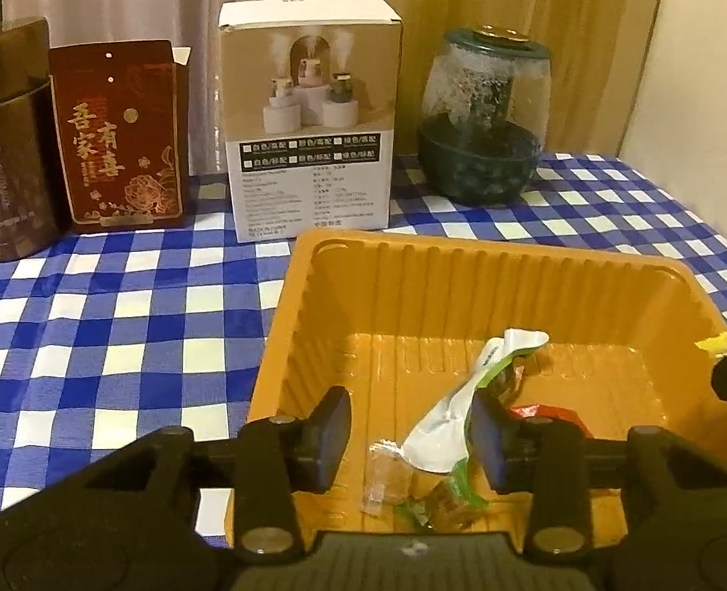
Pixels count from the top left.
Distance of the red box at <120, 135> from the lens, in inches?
13.9 in.

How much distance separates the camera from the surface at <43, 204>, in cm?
36.5 cm.

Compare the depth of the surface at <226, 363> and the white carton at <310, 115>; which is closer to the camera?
The surface at <226, 363>.

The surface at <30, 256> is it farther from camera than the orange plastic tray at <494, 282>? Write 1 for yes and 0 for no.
1

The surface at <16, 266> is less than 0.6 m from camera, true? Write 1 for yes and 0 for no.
1

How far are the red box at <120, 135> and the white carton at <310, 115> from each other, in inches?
6.2 in.

